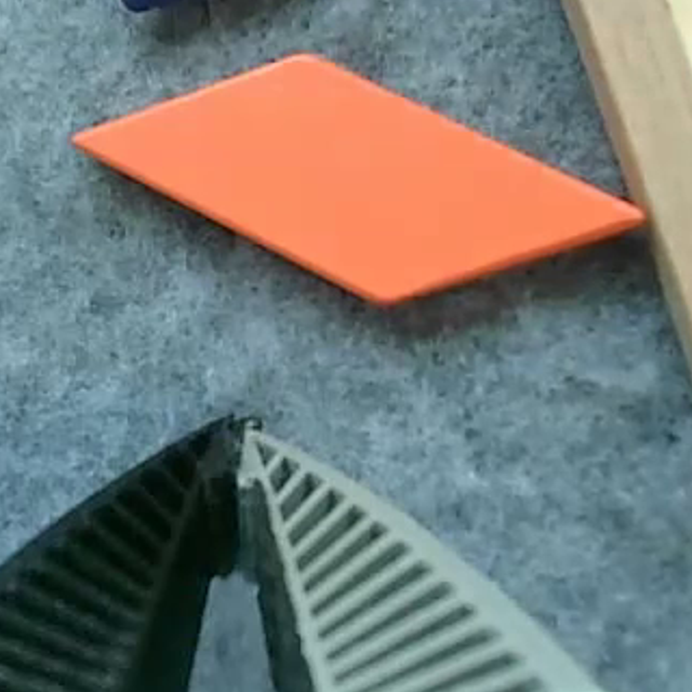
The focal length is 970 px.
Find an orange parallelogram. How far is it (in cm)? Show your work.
Position in the image: (375, 191)
Endpoints: (314, 271), (398, 95)
Apparent size = √((398 - 314)² + (271 - 95)²) = 195 px
True size ≈ 2.5 cm
Distance = focal length × true size / apparent size = 970 × 2.5 / 195 = 12.4 cm
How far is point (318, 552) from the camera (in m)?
0.100
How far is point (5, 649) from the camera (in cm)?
9.0
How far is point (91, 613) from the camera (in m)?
0.095
